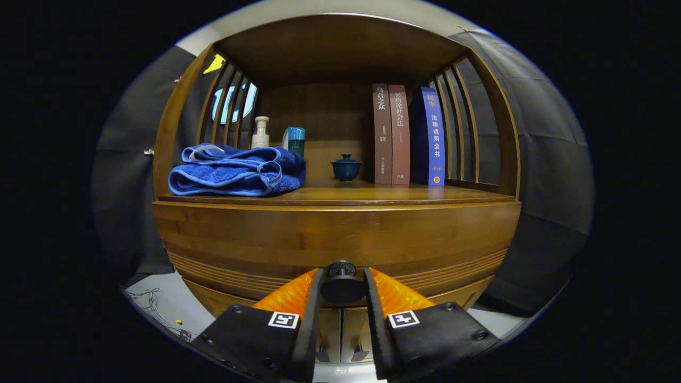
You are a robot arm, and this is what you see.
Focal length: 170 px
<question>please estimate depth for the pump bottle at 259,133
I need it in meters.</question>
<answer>0.355 meters</answer>
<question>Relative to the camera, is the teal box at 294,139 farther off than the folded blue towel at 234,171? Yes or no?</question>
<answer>Yes</answer>
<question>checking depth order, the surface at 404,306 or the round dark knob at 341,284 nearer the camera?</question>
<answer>The surface at 404,306</answer>
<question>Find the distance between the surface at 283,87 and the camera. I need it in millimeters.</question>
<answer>441 millimeters</answer>
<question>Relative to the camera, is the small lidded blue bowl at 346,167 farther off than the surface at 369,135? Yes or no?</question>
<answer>No</answer>
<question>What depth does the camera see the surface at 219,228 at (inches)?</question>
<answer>5.1 inches</answer>
